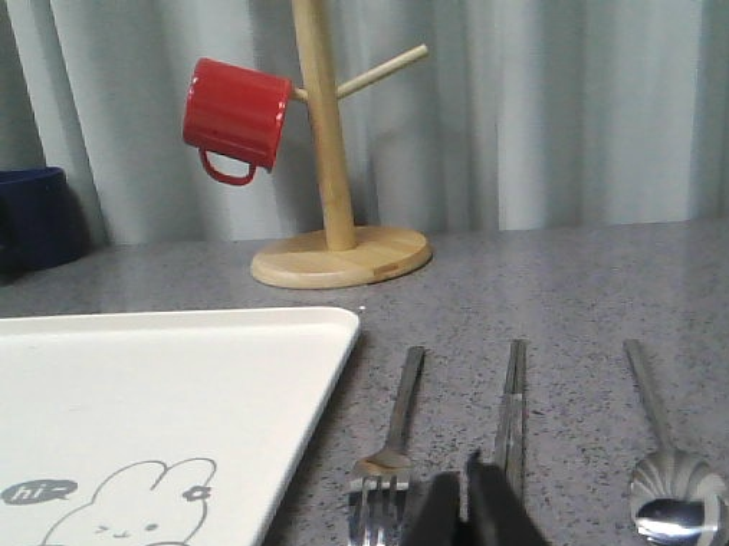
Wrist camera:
[request] To find the slim shiny handle at pixel (x=417, y=352) in the image after spotting the spoon at pixel (x=682, y=509), should I look right or left?
[reply] left
[request] Which way should the wrist shift in the image, left or right, to go from hovering above the spoon at pixel (x=682, y=509) to hovering above the slim shiny handle at pixel (x=417, y=352)?
[reply] left
[request] If a fog effect that thickens with distance were added to this image, which of the spoon at pixel (x=682, y=509) or the slim shiny handle at pixel (x=417, y=352) would stay more clearly visible?
[reply] the spoon
[request] If a function returns true when its first argument is farther from the camera, does `check(the slim shiny handle at pixel (x=417, y=352), the spoon at pixel (x=682, y=509))` return true?
[reply] yes
